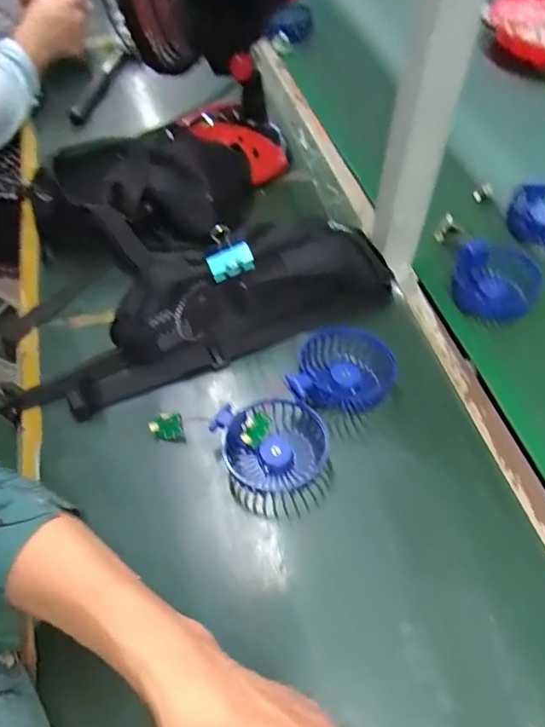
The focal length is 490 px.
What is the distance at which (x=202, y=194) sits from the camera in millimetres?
591

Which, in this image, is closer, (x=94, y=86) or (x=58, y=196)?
(x=58, y=196)

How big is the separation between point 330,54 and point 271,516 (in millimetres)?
1089

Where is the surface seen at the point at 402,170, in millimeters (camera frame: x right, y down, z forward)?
(118, -170, 484)

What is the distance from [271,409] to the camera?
43.9cm

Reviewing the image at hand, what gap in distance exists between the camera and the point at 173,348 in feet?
1.66

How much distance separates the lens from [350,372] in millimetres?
481

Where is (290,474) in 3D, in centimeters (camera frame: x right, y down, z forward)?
(1.5, 10.1, 42.5)

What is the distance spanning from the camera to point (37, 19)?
796mm

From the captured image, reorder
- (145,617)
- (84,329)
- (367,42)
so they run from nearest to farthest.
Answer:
(145,617)
(84,329)
(367,42)

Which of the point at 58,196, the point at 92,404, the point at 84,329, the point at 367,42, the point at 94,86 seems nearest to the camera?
the point at 92,404

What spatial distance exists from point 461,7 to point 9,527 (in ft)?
1.53

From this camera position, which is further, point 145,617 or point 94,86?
point 94,86

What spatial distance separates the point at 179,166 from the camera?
0.61 meters

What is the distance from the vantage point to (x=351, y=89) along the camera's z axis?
4.140 ft

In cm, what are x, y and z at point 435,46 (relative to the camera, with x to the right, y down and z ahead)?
(12.0, -22.9, 40.7)

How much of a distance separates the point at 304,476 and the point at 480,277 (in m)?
0.31

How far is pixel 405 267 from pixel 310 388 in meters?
0.22

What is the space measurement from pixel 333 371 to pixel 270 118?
42.7 centimetres

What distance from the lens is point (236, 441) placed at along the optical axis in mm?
429

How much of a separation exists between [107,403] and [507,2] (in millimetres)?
951

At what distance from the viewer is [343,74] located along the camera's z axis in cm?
122.0

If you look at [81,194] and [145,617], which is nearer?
[145,617]
